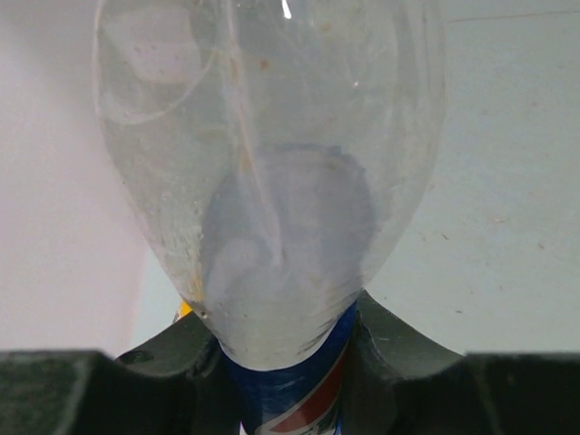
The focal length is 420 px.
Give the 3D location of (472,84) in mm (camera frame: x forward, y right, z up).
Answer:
(284, 125, 91)

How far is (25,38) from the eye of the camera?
0.525 meters

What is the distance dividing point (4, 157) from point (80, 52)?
0.558 ft

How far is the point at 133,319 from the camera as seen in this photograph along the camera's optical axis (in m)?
0.734

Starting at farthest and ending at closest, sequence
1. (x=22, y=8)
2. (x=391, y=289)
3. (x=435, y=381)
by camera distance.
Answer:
1. (x=22, y=8)
2. (x=391, y=289)
3. (x=435, y=381)

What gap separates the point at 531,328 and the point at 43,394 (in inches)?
10.77

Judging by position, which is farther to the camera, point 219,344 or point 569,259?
point 569,259

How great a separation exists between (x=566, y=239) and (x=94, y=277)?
64.8 centimetres

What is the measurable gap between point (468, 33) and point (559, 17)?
58 millimetres

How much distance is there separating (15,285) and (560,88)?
27.10 inches

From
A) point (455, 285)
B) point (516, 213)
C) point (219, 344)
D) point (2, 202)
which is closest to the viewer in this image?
point (219, 344)

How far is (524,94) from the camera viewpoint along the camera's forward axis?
25.7cm

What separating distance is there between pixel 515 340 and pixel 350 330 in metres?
0.211

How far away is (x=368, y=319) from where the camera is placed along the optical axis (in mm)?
93

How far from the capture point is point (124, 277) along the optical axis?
0.705 metres

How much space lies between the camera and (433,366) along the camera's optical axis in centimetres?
6.6

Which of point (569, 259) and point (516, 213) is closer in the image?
point (569, 259)

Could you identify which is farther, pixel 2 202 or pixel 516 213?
pixel 2 202

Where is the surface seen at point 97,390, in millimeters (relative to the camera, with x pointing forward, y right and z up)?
(40, -18, -16)

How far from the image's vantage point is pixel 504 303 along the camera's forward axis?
0.849 feet

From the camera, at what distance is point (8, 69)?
1.723 feet

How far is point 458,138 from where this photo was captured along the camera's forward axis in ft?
0.950

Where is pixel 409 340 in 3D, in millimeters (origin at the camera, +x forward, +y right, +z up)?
(81, 23, -24)
